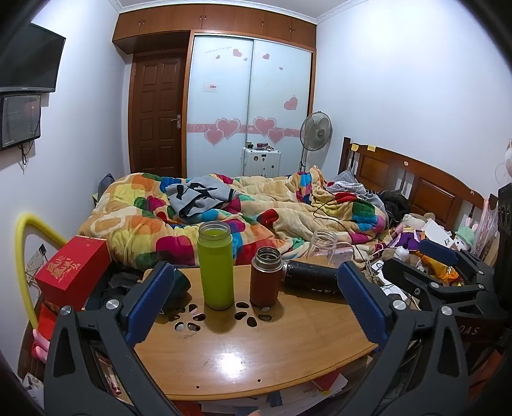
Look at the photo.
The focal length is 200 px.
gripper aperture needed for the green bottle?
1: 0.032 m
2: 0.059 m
2: 0.059 m
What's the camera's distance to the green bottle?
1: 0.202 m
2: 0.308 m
2: 0.308 m
